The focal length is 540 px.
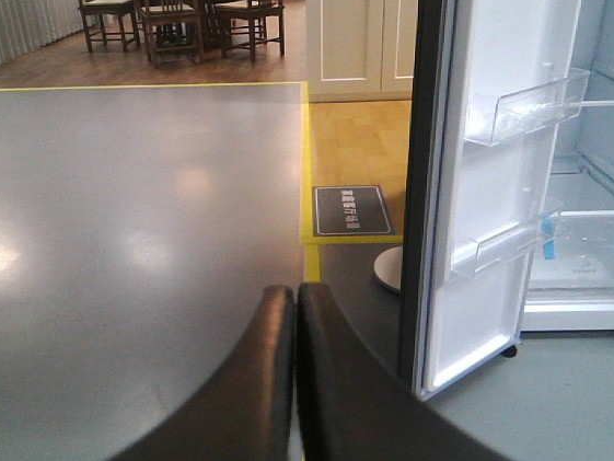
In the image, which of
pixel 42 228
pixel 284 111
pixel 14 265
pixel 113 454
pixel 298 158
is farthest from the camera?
pixel 284 111

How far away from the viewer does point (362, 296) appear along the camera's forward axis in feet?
5.499

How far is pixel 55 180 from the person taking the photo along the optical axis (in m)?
2.505

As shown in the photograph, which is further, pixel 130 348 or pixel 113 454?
pixel 130 348

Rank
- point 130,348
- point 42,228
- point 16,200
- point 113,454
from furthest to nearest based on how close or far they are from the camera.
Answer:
1. point 16,200
2. point 42,228
3. point 130,348
4. point 113,454

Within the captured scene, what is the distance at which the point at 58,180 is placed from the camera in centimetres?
250.4

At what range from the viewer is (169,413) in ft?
4.208

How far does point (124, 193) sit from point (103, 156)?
1.735 ft

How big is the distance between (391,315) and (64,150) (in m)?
2.095

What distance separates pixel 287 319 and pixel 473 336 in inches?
49.46

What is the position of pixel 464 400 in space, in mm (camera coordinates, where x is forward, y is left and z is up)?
(1305, -366, -392)

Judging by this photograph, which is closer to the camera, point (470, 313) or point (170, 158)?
point (470, 313)

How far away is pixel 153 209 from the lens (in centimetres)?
220.2

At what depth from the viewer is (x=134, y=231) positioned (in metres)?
2.046

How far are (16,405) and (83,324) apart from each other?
0.298 m

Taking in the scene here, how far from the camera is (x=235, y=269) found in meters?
1.837

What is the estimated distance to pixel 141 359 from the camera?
4.736 feet

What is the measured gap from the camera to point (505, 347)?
1.361 metres

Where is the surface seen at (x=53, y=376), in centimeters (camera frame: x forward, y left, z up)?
(140.5, 64.5, -36.9)

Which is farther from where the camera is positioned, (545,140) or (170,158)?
(170,158)

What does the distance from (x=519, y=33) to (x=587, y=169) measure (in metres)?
0.750

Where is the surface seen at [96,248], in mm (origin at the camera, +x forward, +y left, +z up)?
(1947, 753, -62)

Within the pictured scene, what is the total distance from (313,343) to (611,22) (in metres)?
1.470
